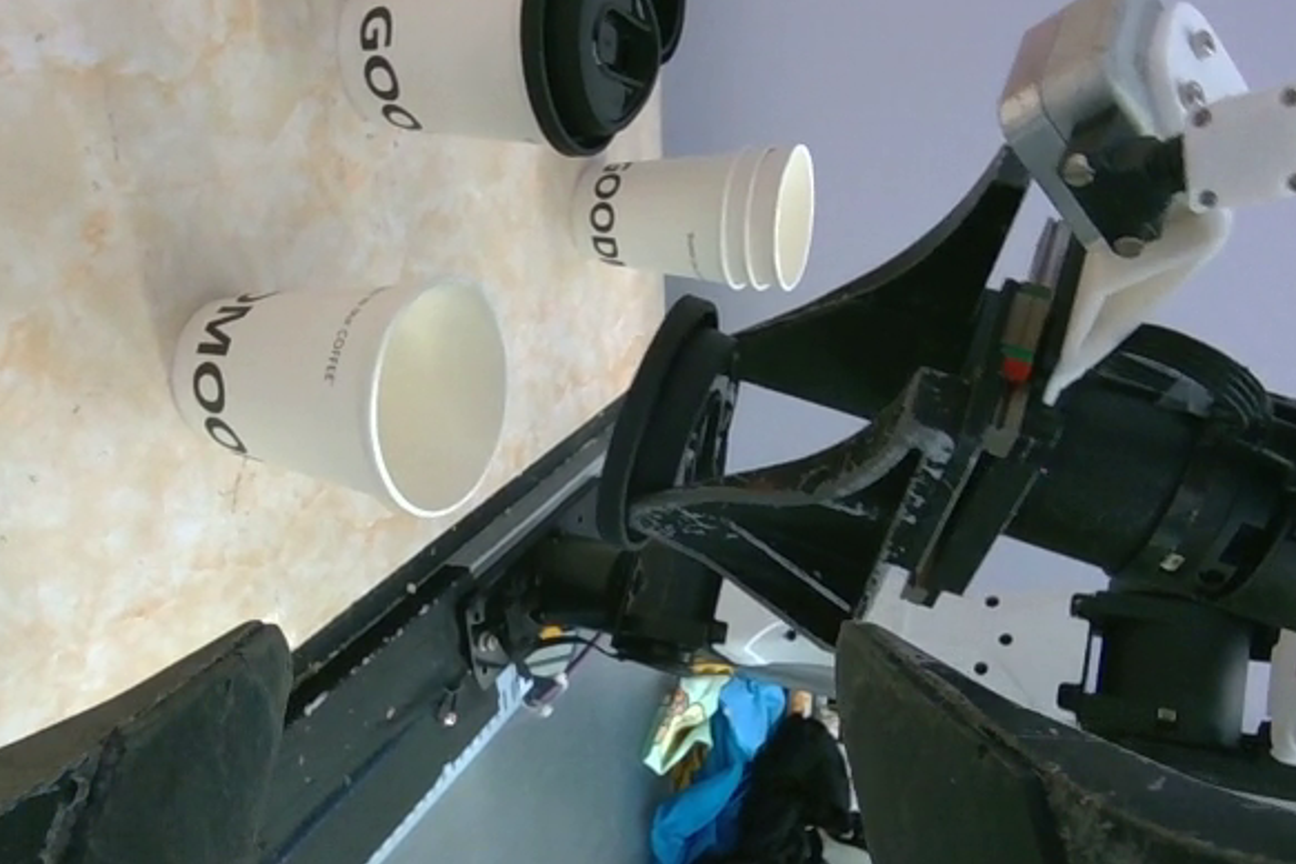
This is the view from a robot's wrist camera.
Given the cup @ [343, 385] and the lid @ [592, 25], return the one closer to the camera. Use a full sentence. For the cup @ [343, 385] versus the lid @ [592, 25], closer to the camera is the cup.
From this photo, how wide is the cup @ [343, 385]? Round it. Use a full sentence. Edge to edge, the cup @ [343, 385] spans 0.07 m.
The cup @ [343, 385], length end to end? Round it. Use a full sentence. A ruler laid along the cup @ [343, 385] would read about 0.13 m.
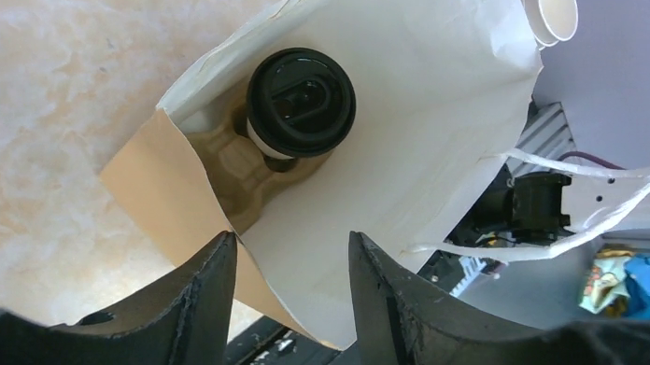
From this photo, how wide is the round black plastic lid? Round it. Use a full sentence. Edge to edge, the round black plastic lid spans 0.08 m.
